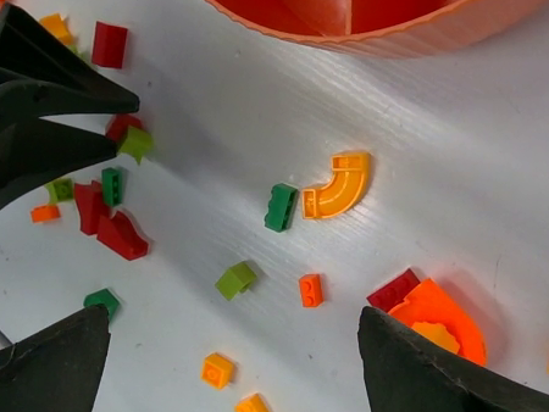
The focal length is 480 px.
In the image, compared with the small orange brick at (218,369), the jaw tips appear higher.
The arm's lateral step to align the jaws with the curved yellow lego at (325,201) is 1.7 inches right.
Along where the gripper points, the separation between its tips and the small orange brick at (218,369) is 2.2 inches.
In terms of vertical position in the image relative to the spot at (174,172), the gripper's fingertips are further down.
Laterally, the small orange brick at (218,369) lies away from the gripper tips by 0.5 inches left.
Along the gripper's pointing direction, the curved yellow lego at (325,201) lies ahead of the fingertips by 3.6 inches.
